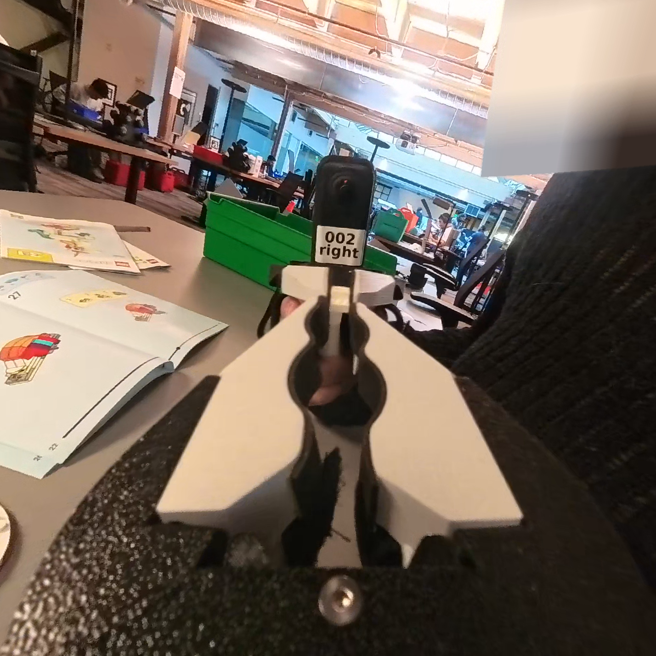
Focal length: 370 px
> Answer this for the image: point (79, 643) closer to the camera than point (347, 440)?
yes
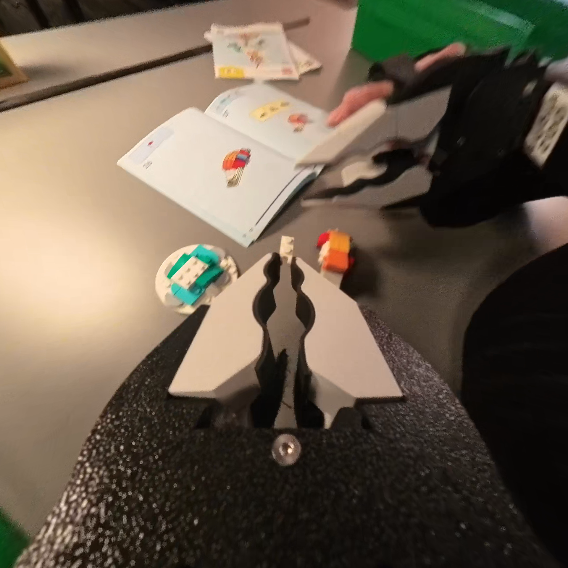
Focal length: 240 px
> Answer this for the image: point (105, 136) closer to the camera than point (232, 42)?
yes
